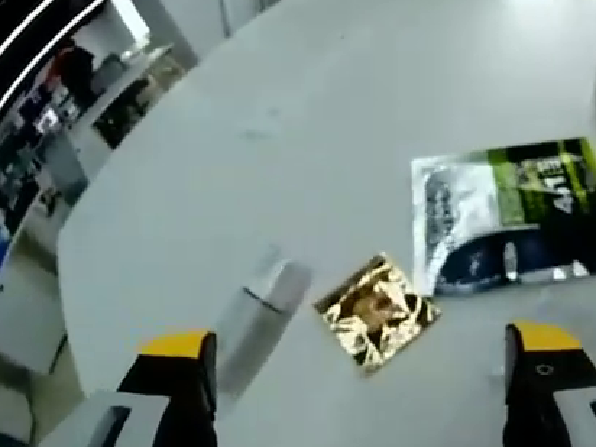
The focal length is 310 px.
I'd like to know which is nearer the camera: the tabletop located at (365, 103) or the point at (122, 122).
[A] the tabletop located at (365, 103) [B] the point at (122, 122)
[A] the tabletop located at (365, 103)
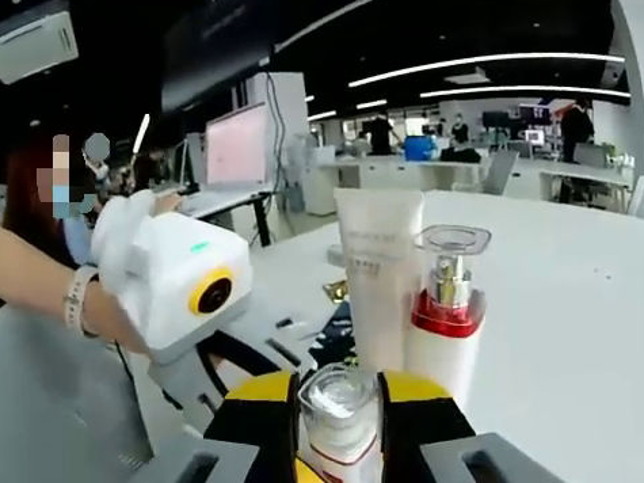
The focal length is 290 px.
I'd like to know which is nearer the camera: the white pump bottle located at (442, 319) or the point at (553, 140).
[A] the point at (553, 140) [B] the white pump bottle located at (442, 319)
[B] the white pump bottle located at (442, 319)
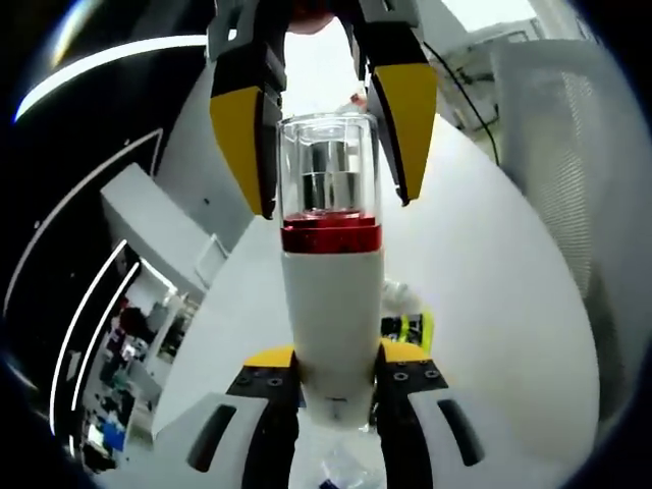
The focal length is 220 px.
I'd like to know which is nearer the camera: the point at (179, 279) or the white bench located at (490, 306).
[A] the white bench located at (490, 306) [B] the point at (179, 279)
[A] the white bench located at (490, 306)
